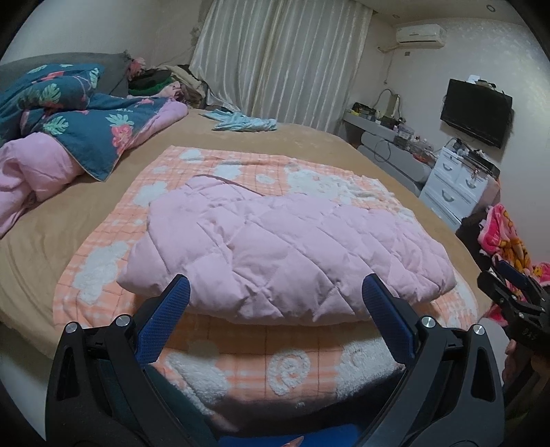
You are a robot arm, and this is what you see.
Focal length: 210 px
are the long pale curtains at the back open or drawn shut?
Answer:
drawn shut
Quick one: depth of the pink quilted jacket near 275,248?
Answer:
26.4 centimeters
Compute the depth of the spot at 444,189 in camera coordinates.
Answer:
127.8 centimeters
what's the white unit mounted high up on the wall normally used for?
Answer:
cooling or heating the room
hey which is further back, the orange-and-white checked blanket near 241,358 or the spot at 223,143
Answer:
The spot at 223,143
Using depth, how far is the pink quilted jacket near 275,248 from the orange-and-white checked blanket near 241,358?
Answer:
16.2 centimeters
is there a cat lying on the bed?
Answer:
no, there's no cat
